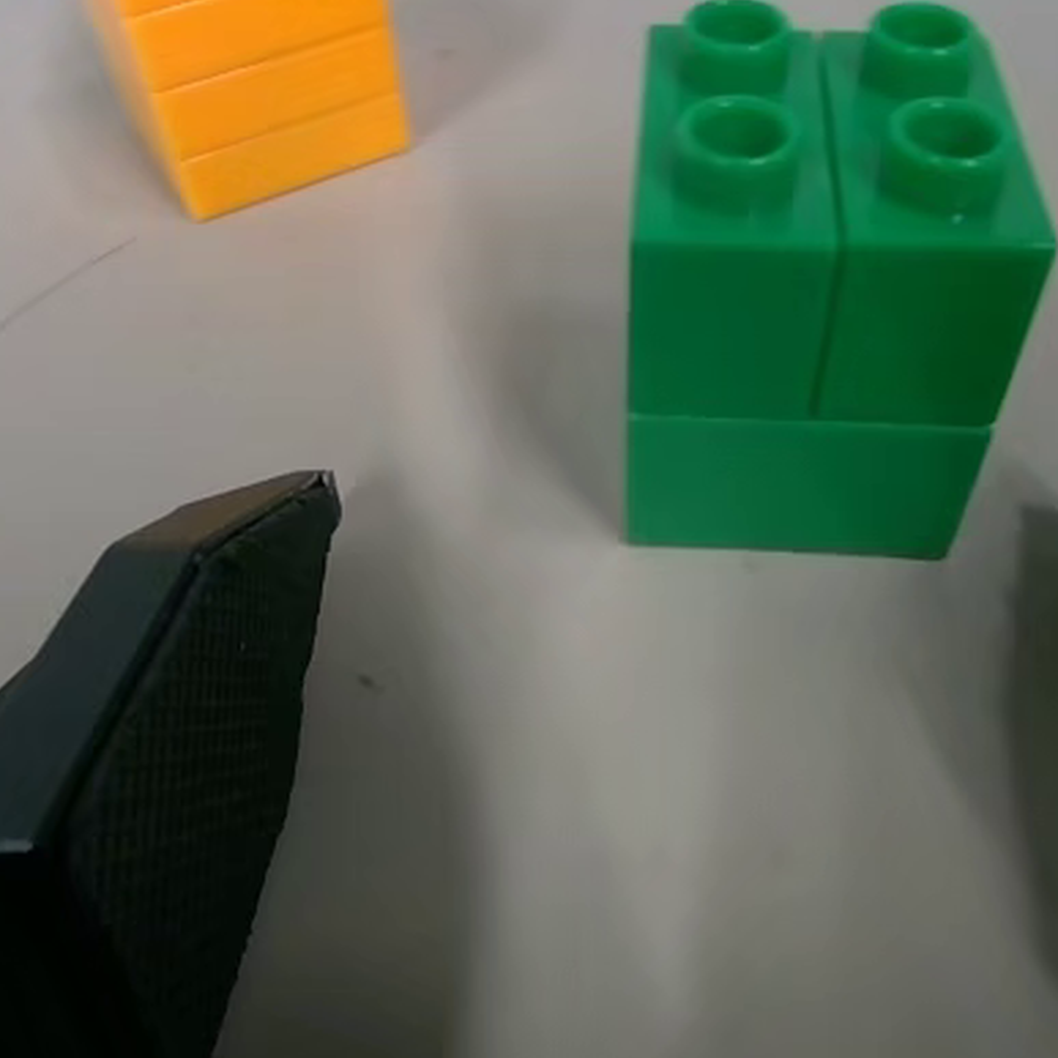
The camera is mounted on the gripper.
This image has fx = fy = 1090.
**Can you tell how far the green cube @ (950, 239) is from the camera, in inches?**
Roughly 3.1 in.

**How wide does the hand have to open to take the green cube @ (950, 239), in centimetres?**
About 1.5 cm, judging by the image.

